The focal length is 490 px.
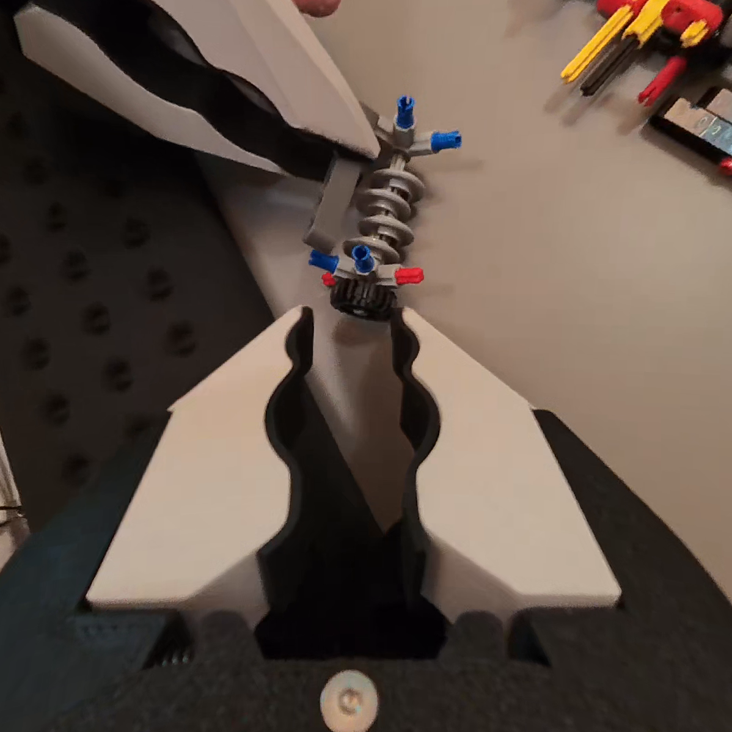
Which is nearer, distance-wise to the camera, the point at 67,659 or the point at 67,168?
the point at 67,659

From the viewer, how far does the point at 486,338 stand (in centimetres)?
15.8

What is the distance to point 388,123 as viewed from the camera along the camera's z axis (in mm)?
150

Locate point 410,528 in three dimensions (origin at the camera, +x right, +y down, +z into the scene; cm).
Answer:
(0.7, 2.4, 7.4)

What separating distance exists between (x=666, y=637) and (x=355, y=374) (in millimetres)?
115

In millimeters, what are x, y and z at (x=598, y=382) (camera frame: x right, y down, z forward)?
(70, 5, 150)

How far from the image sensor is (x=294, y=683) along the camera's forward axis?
51 mm

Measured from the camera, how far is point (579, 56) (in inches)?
6.14

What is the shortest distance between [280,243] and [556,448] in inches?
4.93

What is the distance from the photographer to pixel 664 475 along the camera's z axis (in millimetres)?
142

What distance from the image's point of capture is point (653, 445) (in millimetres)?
144

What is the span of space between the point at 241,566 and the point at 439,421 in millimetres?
43

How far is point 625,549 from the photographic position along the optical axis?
0.228 feet

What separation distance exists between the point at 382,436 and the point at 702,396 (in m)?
0.09

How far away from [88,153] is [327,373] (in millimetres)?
115

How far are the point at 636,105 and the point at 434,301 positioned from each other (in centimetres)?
9.2

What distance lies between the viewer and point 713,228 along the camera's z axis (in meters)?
0.15

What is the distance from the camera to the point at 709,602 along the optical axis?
6.3cm

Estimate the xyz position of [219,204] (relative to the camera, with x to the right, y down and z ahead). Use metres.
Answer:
(-0.055, -0.060, 0.184)
